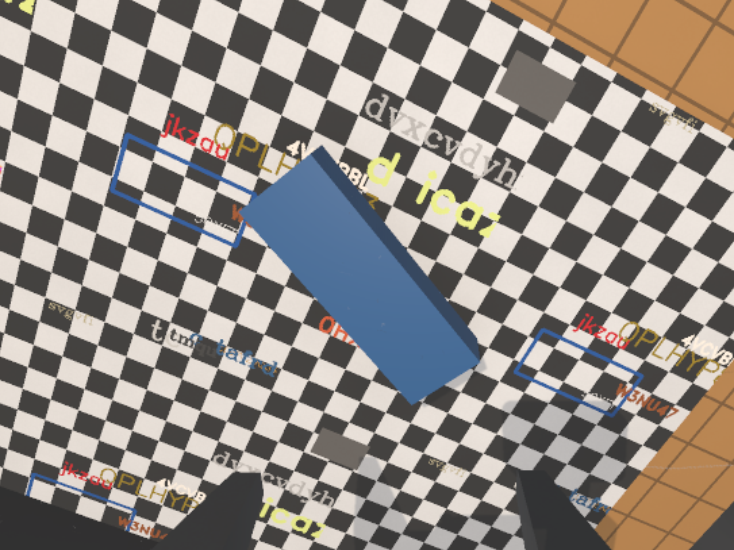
Query: sideways + vertical offset from gripper axis to the block near (362, 276)
Answer in cm. Format: JSON Use signs: + is right and up.
Result: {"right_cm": -1.1, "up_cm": 2.8}
Query: Before approaching the surface at (185, 12), how far must I move horizontally and vertically to be lined up? Answer in cm. Format: JSON Count right and up as positive.
Result: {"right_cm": -6.3, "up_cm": 10.5}
Query: Does the end effector need a leftward or rightward shift to align with the surface at (621, 235)? Format: JSON
Result: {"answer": "right"}
Query: If we only count the gripper's forward direction, how far is the block near (362, 276) from the fingertips? Answer in cm. Format: JSON
Result: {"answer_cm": 6.2}
Query: sideways and vertical correction to aim the gripper at the surface at (161, 15)? Answer in cm. Format: JSON Use signs: + is right and up.
Result: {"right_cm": -7.0, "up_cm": 10.4}
Query: Suppose you drive the end effector forward by 10 centimetres. Would you still come up short of the surface at (161, 15)? Format: JSON
Result: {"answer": false}
Query: What is the forward (approach-axis) distance from the jaw tips to the surface at (185, 12)? Answer in cm. Format: JSON
Result: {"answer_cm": 8.2}
